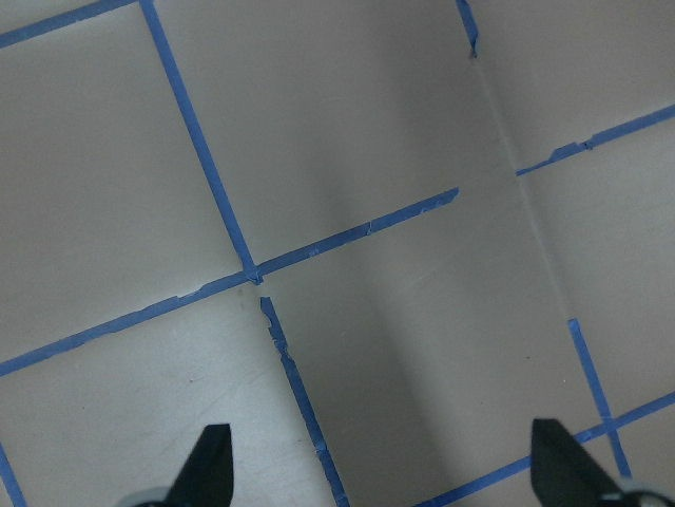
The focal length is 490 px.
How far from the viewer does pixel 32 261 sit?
0.386 m

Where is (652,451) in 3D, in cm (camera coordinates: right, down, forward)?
(27.8, 17.8, 43.5)

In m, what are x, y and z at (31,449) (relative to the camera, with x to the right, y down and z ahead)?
(-0.250, 0.158, 0.390)

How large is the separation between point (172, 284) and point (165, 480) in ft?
0.527

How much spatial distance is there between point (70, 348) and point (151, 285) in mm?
81

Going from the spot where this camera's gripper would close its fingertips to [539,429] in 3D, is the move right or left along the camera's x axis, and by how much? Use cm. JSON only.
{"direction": "right", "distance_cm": 4.5}

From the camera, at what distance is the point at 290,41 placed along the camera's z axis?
0.399 metres

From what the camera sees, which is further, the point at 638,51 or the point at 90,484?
the point at 638,51

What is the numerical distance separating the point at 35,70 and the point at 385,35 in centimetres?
28.1

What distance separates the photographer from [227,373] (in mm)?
401

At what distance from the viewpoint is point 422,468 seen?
0.417 metres

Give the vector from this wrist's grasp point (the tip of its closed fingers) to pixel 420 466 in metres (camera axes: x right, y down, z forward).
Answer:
(0.055, 0.124, 0.257)

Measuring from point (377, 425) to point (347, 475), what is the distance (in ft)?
0.162

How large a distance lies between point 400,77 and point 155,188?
0.220m

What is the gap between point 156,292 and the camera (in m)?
0.395

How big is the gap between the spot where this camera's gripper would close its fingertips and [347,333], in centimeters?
24.9

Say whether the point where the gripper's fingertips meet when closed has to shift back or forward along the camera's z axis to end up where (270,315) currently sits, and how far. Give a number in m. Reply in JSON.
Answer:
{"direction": "forward", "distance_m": 0.243}

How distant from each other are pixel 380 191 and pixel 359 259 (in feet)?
0.194

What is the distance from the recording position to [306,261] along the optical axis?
0.404 meters

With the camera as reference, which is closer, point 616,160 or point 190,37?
point 190,37

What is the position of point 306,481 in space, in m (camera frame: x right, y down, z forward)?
(-0.030, 0.191, 0.409)

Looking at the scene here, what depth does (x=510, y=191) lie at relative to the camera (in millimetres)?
418

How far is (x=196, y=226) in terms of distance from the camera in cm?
39.6

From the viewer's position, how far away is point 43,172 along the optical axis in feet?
1.263

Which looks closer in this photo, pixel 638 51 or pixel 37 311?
pixel 37 311
